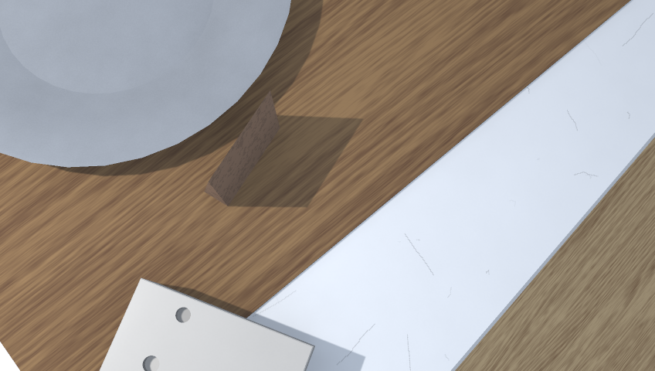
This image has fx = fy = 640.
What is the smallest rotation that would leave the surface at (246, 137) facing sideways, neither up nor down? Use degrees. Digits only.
0
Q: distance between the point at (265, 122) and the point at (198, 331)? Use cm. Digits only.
11.1
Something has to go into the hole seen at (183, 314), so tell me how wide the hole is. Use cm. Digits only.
0.8
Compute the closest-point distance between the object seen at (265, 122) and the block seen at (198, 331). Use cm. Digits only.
5.3
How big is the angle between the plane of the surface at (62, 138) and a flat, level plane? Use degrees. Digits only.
23
